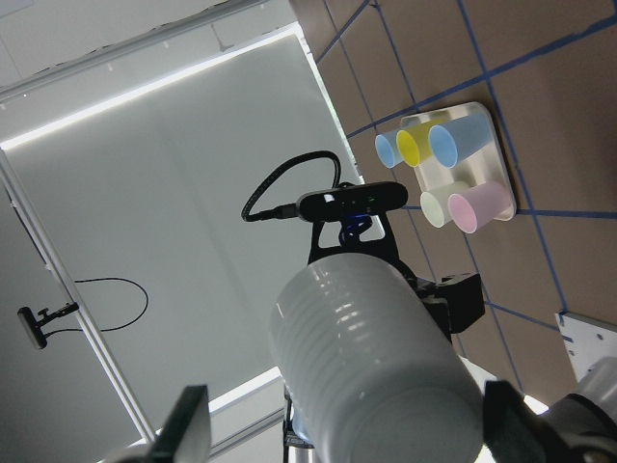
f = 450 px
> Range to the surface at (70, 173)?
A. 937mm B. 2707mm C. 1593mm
C.
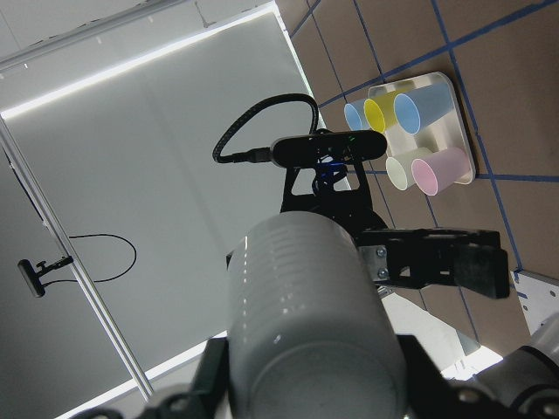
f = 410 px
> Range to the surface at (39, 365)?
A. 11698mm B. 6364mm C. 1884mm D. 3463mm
C.
